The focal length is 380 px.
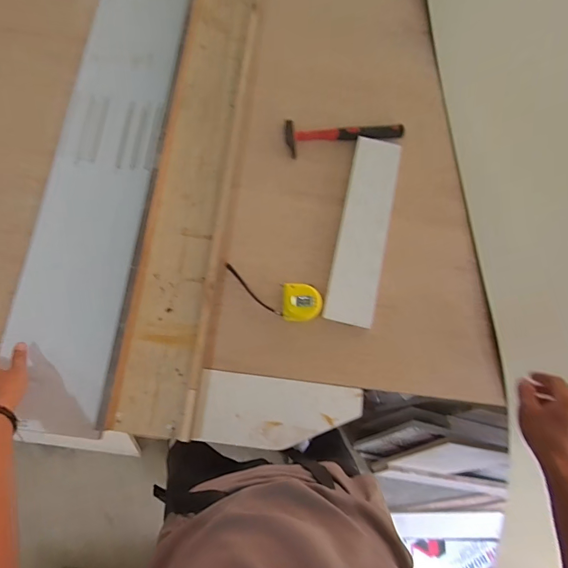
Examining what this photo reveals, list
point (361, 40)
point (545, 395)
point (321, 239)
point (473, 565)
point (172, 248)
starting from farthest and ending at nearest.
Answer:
point (473, 565) → point (361, 40) → point (321, 239) → point (172, 248) → point (545, 395)

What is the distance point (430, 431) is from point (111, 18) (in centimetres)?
125.7

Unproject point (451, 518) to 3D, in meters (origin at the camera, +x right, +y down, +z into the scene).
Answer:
(0.597, 0.848, 1.361)

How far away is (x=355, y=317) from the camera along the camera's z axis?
69.3 centimetres

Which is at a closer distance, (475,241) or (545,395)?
(545,395)

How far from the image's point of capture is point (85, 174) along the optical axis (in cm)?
73.7

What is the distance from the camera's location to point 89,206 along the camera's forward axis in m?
0.718

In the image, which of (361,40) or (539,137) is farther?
(361,40)

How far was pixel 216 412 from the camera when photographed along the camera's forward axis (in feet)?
2.067

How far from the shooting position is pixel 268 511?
1.268ft

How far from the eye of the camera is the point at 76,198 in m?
0.717

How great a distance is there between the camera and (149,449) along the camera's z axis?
1.397 meters

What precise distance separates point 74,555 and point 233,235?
1.362 meters

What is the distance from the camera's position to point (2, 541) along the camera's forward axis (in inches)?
14.29

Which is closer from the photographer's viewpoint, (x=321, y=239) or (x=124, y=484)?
(x=321, y=239)

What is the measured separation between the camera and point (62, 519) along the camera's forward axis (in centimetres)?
129.2

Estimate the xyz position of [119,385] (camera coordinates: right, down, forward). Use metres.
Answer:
(-0.277, 0.171, 0.609)

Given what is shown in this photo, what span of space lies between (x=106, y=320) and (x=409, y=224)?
0.634m

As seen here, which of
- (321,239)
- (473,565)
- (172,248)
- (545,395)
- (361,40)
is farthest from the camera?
(473,565)

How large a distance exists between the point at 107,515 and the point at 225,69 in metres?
1.505

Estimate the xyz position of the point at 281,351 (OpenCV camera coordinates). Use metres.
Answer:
(-0.008, 0.124, 0.680)

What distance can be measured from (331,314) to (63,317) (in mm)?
491

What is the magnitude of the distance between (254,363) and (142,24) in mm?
782
